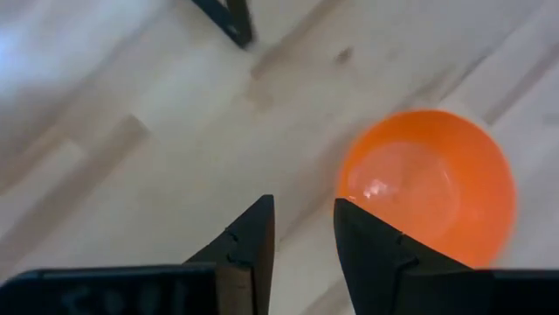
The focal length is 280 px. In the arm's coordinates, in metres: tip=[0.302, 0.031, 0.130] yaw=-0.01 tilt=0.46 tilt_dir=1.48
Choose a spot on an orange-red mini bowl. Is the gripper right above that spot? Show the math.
Orange-red mini bowl: at (428, 183)
Spot straight below the gripper: (288, 199)
Offset right in the image ≈ 0.112 m
Offset up in the image ≈ 0.013 m
Image right, in the arm's axes = (cos(yaw), sin(yaw)) = (cos(-0.01), sin(-0.01)) = (1.000, -0.010)
Image up, in the arm's axes = (-sin(yaw), cos(yaw)) = (0.010, 1.000)
Move = offset right × image right + offset up × image up = 0.112 × (1.000, -0.010) + 0.013 × (0.010, 1.000) = (0.112, 0.012) m
New position = tip + move = (0.302, 0.031) + (0.112, 0.012) = (0.414, 0.043) m
Distance to move = √(0.112² + 0.012²) = 0.113 m
Lined up (within 0.02 m)? 0.113 ≥ 0.02, so no
